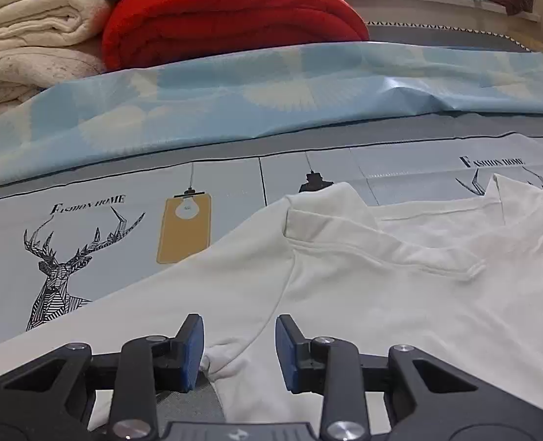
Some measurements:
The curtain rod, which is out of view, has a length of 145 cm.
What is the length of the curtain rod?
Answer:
145 cm
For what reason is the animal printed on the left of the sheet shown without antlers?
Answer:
The printed animal is in fact shown with large antlers.
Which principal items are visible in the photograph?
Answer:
Garment, printed sheet, patterned cloth, folded blankets, gripper
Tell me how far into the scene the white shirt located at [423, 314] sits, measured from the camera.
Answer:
31.8cm.
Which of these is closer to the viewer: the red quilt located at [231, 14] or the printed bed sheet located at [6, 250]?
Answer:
The printed bed sheet.
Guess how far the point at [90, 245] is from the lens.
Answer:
42.0cm.
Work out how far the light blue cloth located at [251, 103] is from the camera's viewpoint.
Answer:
63.3cm.
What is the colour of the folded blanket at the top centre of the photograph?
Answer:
Red
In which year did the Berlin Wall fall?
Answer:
The Berlin Wall fell in 1989.
